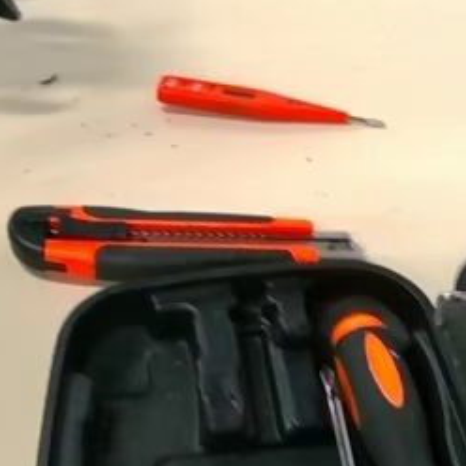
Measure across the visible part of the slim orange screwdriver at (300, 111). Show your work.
Physical size ≈ 12.2 cm
Edge pixels: (158, 89), (384, 124)
Size in pixels = √((384 - 158)² + (124 - 89)²) = 229 px
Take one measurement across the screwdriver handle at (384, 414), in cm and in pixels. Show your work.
Physical size ≈ 2.3 cm
Edge pixels: (354, 423), (421, 404)
Size in pixels = √((421 - 354)² + (423 - 404)²) = 70 px
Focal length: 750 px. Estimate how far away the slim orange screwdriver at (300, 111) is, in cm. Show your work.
Depth = focal length · physical size / size in pixels = 750 · 12.2 / 229 = 40.0 cm
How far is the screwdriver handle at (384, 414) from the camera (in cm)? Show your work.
Depth = focal length · physical size / size in pixels = 750 · 2.3 / 70 = 24.6 cm
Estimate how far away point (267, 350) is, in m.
0.281
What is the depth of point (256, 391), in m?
0.273
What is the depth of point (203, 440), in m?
0.263
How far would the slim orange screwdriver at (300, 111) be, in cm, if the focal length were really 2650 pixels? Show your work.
Depth = focal length · physical size / size in pixels = 2650 · 12.2 / 229 = 141.2 cm
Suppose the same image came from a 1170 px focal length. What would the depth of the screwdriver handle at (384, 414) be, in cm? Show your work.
Depth = focal length · physical size / size in pixels = 1170 · 2.3 / 70 = 38.4 cm
